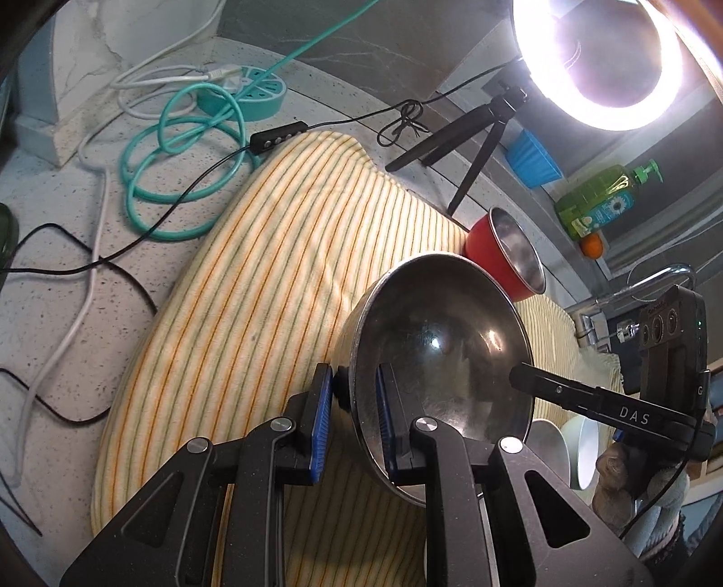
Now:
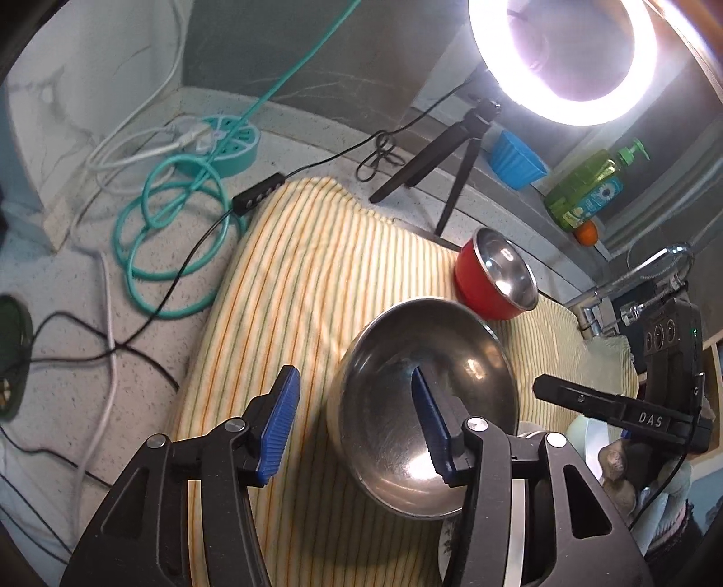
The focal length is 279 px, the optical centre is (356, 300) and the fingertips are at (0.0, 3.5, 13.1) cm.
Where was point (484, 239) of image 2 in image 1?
[498, 220]
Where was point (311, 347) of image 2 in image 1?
[312, 285]
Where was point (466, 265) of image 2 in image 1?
[478, 239]
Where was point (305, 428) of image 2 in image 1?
[294, 373]
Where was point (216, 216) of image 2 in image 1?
[230, 151]
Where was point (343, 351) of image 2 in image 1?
[345, 296]
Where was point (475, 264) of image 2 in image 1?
[489, 238]
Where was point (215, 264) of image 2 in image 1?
[221, 196]
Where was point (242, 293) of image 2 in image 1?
[248, 217]
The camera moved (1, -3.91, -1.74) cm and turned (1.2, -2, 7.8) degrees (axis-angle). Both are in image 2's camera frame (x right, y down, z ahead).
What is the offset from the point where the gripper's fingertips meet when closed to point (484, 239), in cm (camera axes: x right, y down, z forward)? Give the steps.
Match in image 1: (498, 220)
Lens distortion: too large to triangulate
Estimated depth ≈ 30.2 cm
Right of the camera ≈ 15.2 cm
Down from the camera ≈ -7.2 cm
From the fingertips = (right, down, depth) - fingertips = (15.2, -7.2, 30.2) - (0.0, 3.5, 13.1) = (15.2, -10.7, 17.1) cm
Between the fingers? no
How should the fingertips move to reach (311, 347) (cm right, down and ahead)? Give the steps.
Match in image 1: (312, 285)
Lens distortion: small
With the camera's turn undone = (312, 285) rotated by (-1.2, 2, -7.8) degrees = (321, 296)
Shift in y = 296 - 347 = -51 px
Pixels from centre = 296 - 300 = -4 px
Depth = (focal length × move down - pixels from centre × move ahead) / shift = (279 × (-3.91) - (-4) × (-1.74)) / (-51) = (-1090.89 - 6.96) / (-51) = -1097.85 / (-51) = 21.5 cm
Right of the camera ≈ -3.5 cm
Down from the camera ≈ 3.8 cm
From the fingertips = (right, down, depth) - fingertips = (-3.5, 3.8, 21.5) - (0.0, 3.5, 13.1) = (-3.5, 0.3, 8.4) cm
Between the fingers? no
